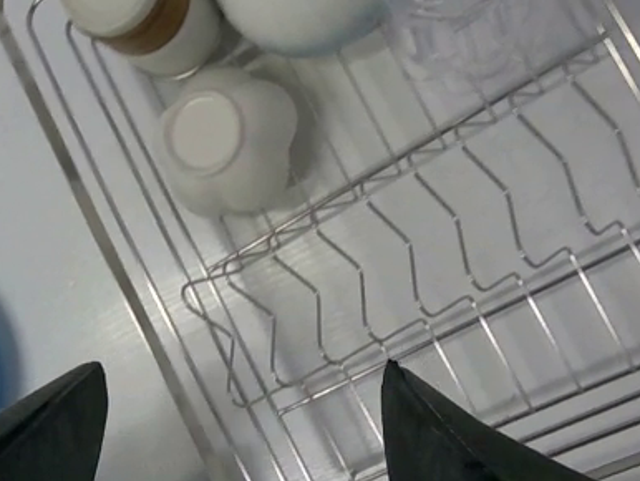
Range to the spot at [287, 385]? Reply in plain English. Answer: About 45.1 centimeters.
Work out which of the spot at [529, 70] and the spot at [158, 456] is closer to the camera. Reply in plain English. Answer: It looks like the spot at [529, 70] is nearer.
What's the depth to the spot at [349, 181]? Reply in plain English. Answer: Roughly 43.5 centimeters.
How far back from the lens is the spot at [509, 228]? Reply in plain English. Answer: 41.2 centimeters or so.
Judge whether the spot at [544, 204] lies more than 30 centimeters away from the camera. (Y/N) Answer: Y.
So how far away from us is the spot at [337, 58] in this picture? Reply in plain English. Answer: I'd say 44.2 centimeters.
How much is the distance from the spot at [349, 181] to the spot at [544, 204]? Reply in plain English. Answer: Around 12.1 centimeters, point to point.
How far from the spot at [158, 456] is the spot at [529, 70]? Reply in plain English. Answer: Somewhere around 37.4 centimeters.
